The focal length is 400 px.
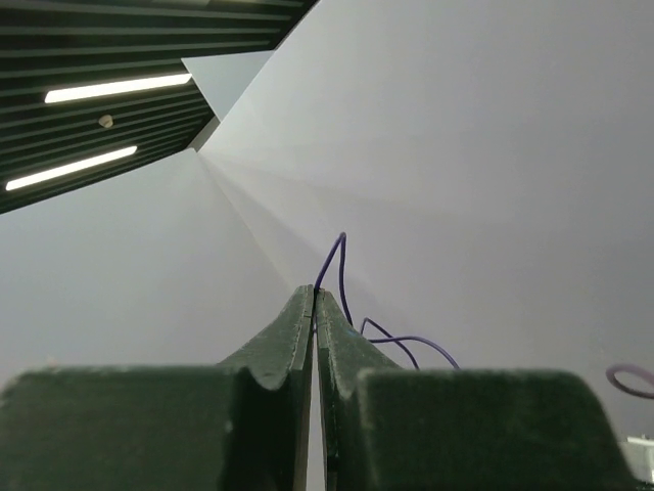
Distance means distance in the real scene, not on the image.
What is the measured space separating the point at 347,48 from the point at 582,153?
36.6 centimetres

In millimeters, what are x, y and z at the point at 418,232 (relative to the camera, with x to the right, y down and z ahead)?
(178, -30, 716)

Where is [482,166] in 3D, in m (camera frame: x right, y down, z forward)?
(0.244, -0.123, 0.594)

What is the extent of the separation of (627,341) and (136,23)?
2841 mm

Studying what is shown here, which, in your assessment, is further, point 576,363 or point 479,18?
point 576,363

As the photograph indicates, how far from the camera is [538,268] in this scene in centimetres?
62.3

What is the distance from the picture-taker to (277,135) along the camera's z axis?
2.615 ft

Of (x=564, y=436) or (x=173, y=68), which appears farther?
(x=173, y=68)

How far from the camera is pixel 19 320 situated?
1.985ft

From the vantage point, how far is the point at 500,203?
60.6cm

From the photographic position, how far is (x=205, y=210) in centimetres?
94.0

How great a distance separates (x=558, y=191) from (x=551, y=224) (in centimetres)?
5.2

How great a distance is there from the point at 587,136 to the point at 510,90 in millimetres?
112

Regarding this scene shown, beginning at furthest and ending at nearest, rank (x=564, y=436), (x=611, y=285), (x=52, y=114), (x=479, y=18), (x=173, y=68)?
1. (x=173, y=68)
2. (x=52, y=114)
3. (x=611, y=285)
4. (x=479, y=18)
5. (x=564, y=436)

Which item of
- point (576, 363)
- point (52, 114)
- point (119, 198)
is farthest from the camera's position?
point (52, 114)

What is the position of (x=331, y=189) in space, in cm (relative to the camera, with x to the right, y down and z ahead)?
(2.5, -11.6, 78.3)

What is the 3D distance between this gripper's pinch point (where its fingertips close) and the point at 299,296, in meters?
0.01

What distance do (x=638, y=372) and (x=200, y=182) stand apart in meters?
0.93

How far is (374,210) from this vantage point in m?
0.75

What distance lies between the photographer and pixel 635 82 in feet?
1.47

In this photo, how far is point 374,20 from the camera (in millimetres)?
572

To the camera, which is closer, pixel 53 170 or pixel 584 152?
pixel 584 152

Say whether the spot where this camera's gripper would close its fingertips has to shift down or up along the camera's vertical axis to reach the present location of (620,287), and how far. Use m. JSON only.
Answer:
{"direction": "down", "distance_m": 0.038}

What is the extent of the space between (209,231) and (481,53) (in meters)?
0.65

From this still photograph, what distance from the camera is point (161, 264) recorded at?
80.6 cm

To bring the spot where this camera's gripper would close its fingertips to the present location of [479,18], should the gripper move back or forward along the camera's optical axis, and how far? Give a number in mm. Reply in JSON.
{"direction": "forward", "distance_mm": 352}

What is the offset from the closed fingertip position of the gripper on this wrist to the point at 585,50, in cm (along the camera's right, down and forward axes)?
(31.1, -24.9, 31.1)
